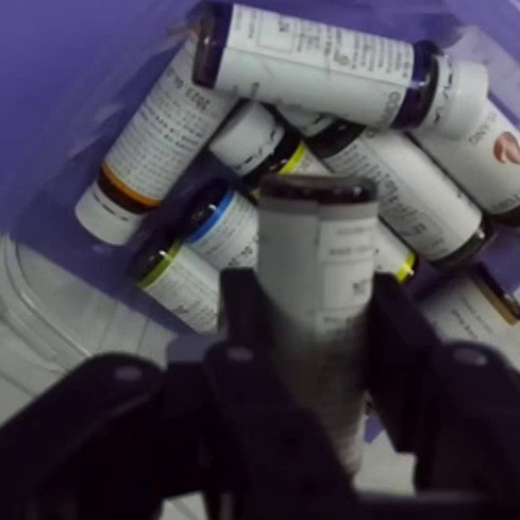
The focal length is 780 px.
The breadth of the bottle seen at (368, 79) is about 23 mm.
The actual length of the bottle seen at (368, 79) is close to 76 mm.
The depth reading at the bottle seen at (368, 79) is 204 mm.
